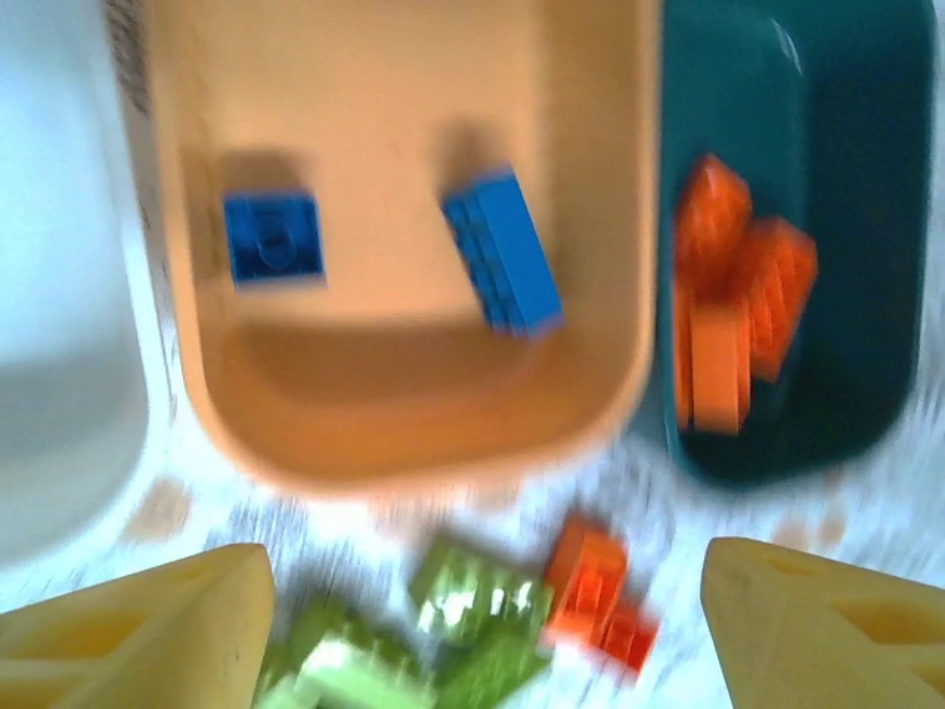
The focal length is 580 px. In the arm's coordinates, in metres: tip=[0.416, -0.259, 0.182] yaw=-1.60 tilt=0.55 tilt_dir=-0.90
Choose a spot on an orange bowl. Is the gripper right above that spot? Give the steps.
Orange bowl: pixel (399, 443)
Spot straight below the gripper: (323, 402)
Offset right in the picture ≈ 0.023 m
Offset up in the picture ≈ -0.013 m
Picture right, in the arm's axes = (cos(yaw), sin(yaw)) = (cos(-1.60), sin(-1.60)) = (-0.029, -1.000)
Picture up, in the arm's axes = (-sin(yaw), cos(yaw)) = (1.000, -0.029)
Move = offset right · picture right + offset up · picture up = 0.023 · (-0.029, -1.000) + (-0.013) · (1.000, -0.029) = (-0.014, -0.023) m
New position = tip + move = (0.416, -0.259) + (-0.014, -0.023) = (0.402, -0.282) m
Length of the move = √((-0.014)² + (-0.023)²) = 0.027 m
Lined up (within 0.02 m)? 0.027 ≥ 0.02, so no
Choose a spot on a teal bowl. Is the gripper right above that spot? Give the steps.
Teal bowl: pixel (871, 222)
Spot straight below the gripper: (323, 402)
Offset right in the picture ≈ 0.280 m
Offset up in the picture ≈ 0.077 m
Picture right, in the arm's axes = (cos(yaw), sin(yaw)) = (cos(-1.60), sin(-1.60)) = (-0.029, -1.000)
Picture up, in the arm's axes = (-sin(yaw), cos(yaw)) = (1.000, -0.029)
Move = offset right · picture right + offset up · picture up = 0.280 · (-0.029, -1.000) + 0.077 · (1.000, -0.029) = (0.069, -0.282) m
New position = tip + move = (0.416, -0.259) + (0.069, -0.282) = (0.485, -0.541) m
Length of the move = √(0.069² + (-0.282)²) = 0.290 m
Lined up (within 0.02 m)? 0.290 ≥ 0.02, so no
